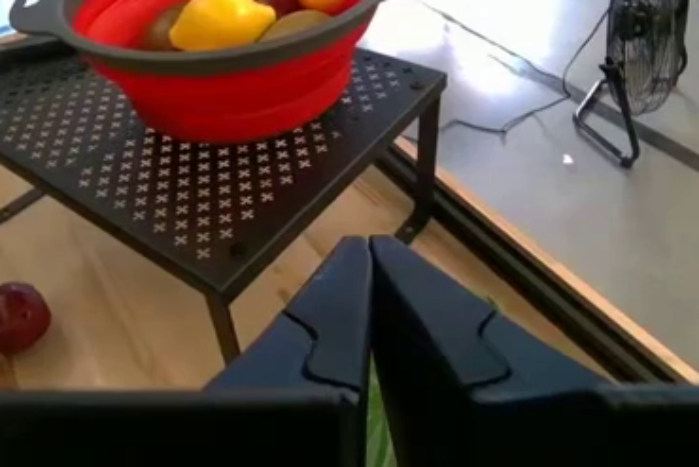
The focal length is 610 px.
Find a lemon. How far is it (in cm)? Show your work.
Location: (223, 19)
Opposite edges: (176, 20), (274, 20)
Size in the image = 274 - 176 = 98 px
Actual size: about 5.8 cm
Distance = focal length * actual size / size in the image = 610 * 5.8 / 98 = 36.1 cm
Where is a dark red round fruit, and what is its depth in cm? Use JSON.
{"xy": [10, 309], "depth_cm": 40.3}
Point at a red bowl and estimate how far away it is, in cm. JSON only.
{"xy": [227, 95], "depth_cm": 30.7}
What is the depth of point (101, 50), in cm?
29.3
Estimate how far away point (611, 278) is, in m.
1.460
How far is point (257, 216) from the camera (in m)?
0.314
